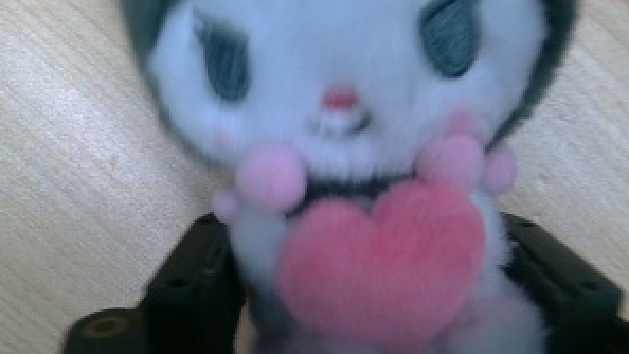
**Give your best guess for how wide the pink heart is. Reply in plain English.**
The width of the pink heart is 2.8 cm.

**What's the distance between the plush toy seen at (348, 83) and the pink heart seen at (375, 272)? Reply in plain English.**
Between the plush toy seen at (348, 83) and the pink heart seen at (375, 272), the distance is 2.8 cm.

